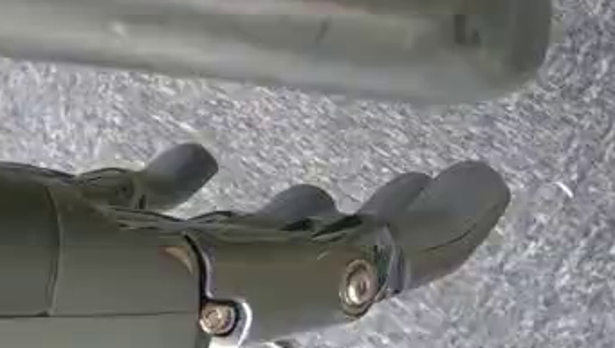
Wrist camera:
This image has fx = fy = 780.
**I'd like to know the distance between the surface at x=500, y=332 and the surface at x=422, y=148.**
0.226 m

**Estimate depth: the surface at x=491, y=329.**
0.856 m

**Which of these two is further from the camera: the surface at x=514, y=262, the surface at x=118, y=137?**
The surface at x=118, y=137

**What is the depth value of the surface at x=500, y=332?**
0.852 m

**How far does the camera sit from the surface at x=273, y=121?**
0.852 m

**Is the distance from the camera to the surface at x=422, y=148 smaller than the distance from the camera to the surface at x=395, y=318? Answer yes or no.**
Yes

